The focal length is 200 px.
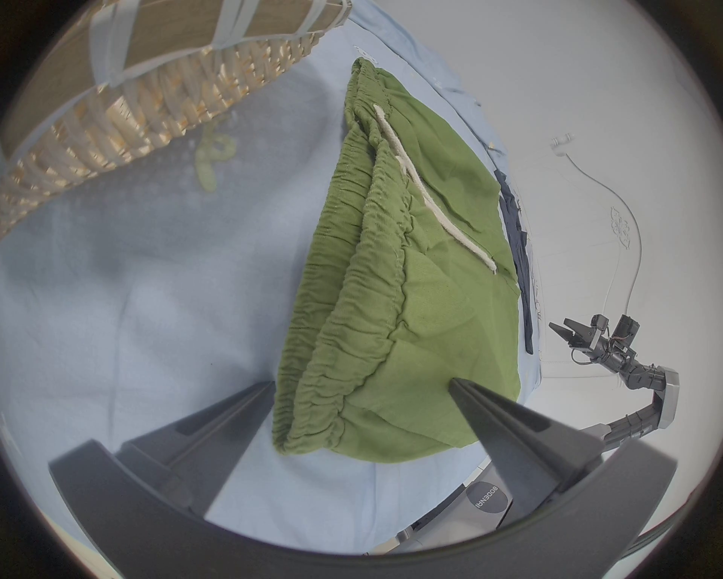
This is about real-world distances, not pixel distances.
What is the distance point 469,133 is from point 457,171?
21.15 inches

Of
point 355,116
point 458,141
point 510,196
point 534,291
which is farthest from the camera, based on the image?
point 534,291

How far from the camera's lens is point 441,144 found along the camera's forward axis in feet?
0.505

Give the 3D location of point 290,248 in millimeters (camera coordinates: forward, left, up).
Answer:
(95, 36, 21)

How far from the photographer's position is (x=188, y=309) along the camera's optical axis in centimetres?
6.3

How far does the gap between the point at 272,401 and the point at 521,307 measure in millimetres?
638

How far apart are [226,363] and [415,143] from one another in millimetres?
198

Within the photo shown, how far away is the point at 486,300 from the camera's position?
8.45 inches

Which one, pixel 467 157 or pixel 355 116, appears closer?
pixel 355 116

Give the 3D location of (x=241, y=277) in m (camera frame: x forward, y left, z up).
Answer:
(0.078, 0.053, 0.005)

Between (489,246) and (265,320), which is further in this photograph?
(489,246)

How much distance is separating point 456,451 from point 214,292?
0.883ft

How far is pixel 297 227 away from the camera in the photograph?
0.099 m

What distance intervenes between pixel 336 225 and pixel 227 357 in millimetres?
77

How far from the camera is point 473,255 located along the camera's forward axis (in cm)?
20.3

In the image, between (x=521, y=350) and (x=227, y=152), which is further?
(x=521, y=350)

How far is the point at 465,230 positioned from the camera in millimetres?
205

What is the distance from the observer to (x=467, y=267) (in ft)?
0.627

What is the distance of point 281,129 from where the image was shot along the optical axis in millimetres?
98

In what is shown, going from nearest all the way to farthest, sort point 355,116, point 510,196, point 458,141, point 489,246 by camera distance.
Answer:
1. point 355,116
2. point 458,141
3. point 489,246
4. point 510,196

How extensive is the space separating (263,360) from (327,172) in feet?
0.384

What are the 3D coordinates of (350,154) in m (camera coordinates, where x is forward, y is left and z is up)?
(0.101, 0.006, 0.079)

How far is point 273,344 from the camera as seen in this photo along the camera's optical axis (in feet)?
0.273
